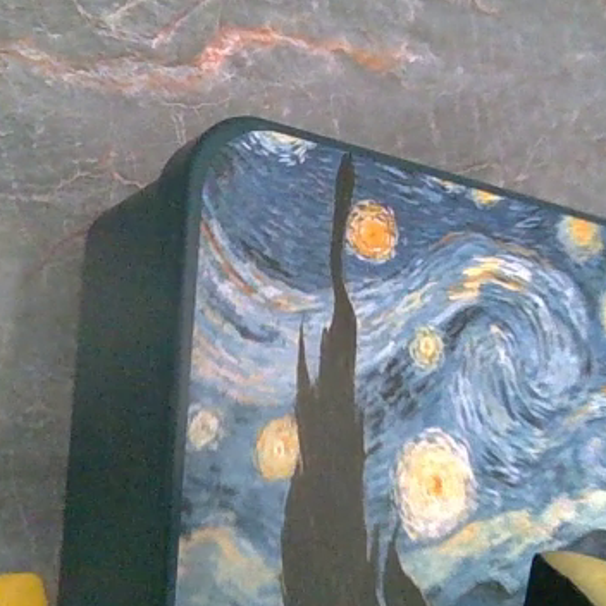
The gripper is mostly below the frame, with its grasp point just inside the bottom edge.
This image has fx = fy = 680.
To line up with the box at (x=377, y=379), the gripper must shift right.
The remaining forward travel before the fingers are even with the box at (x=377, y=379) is 5.0 cm.
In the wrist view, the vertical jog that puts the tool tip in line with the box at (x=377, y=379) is 0.5 cm up.
